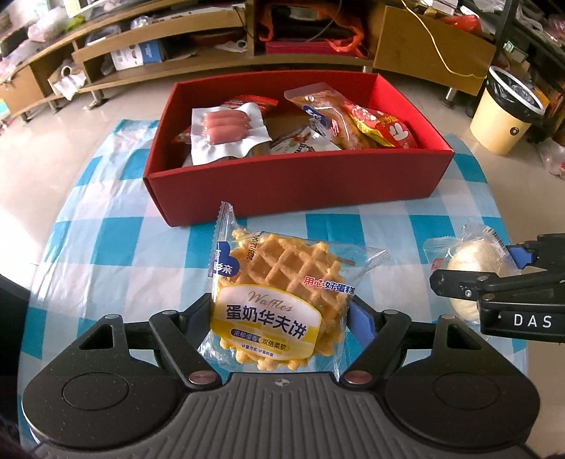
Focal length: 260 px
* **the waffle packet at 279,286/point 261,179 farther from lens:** Point 261,179
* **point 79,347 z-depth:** 6.2 cm
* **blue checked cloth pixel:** 106,247
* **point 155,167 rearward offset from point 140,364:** 13.6 cm
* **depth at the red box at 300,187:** 22.3 cm
